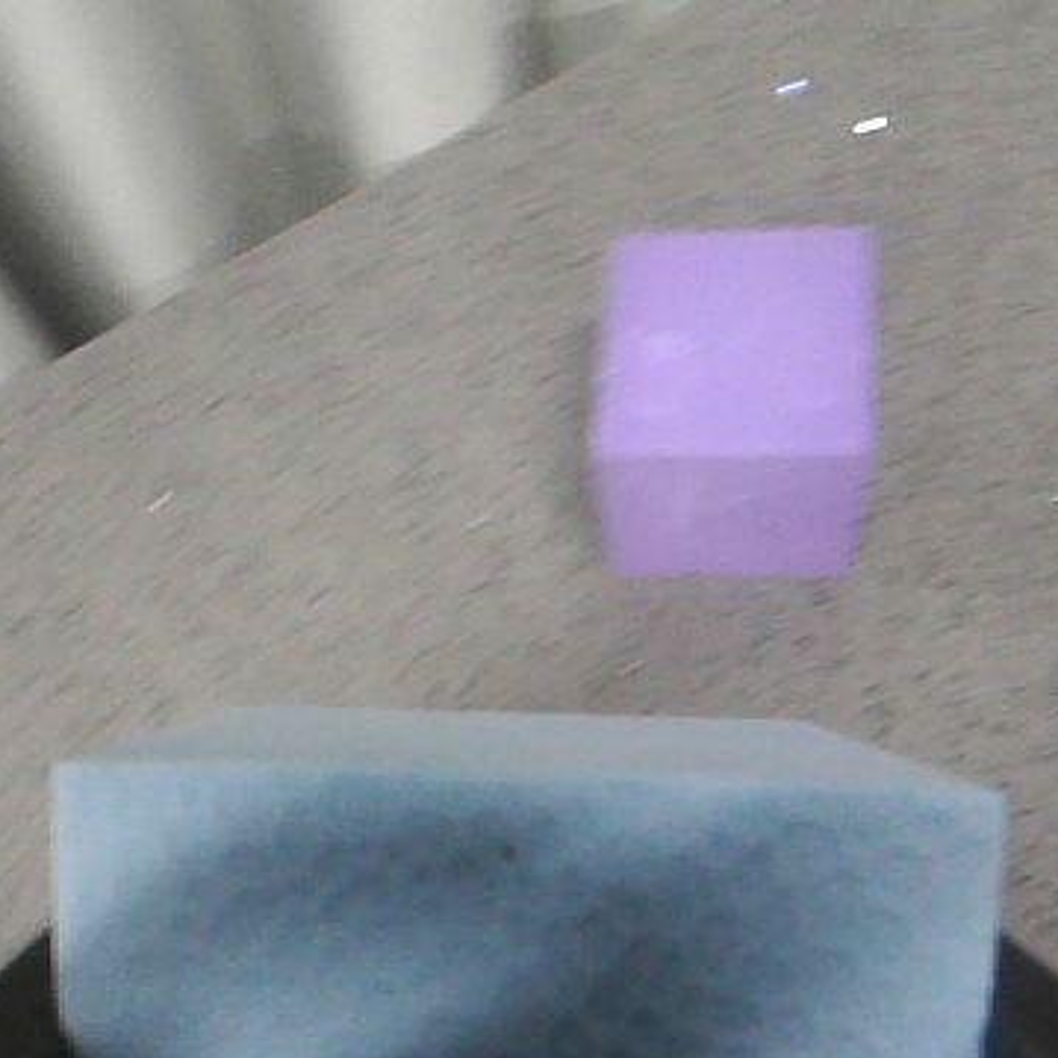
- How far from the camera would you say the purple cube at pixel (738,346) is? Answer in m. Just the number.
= 0.322
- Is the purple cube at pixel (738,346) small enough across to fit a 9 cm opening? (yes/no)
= Yes
